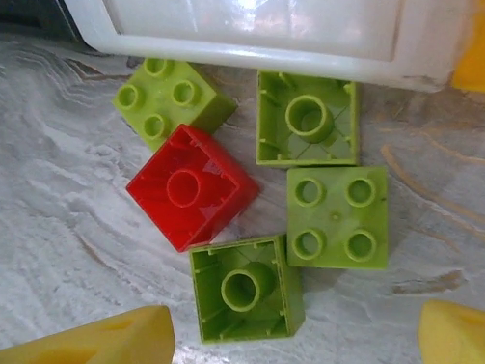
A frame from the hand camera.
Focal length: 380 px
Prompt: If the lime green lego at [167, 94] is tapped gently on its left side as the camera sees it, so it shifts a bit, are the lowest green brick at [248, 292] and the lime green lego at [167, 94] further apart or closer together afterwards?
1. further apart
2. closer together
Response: 2

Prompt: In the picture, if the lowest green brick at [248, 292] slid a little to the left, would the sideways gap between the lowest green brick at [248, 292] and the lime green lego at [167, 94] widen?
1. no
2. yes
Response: 1

